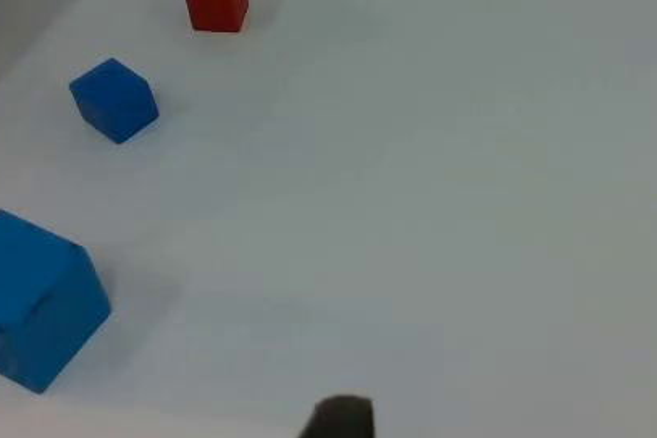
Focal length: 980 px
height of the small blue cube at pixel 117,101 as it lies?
Approximately 29 millimetres.

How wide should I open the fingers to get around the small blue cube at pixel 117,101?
Approximately 38 millimetres.

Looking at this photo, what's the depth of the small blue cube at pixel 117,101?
Approximately 518 millimetres.

